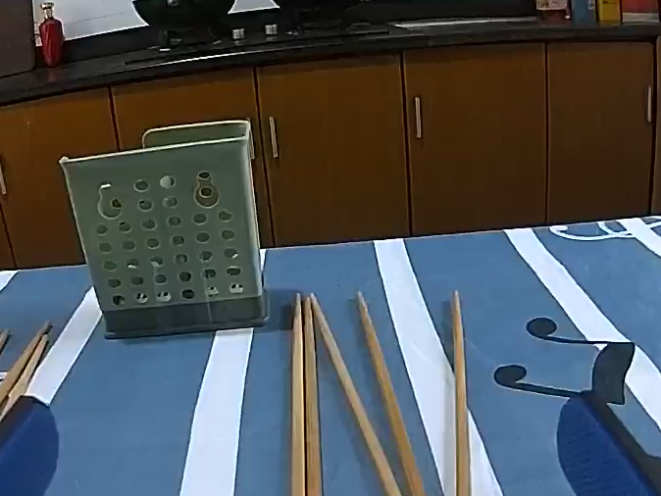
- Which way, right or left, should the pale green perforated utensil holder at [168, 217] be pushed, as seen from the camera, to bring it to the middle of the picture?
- right
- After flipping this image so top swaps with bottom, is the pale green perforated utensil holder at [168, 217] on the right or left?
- left
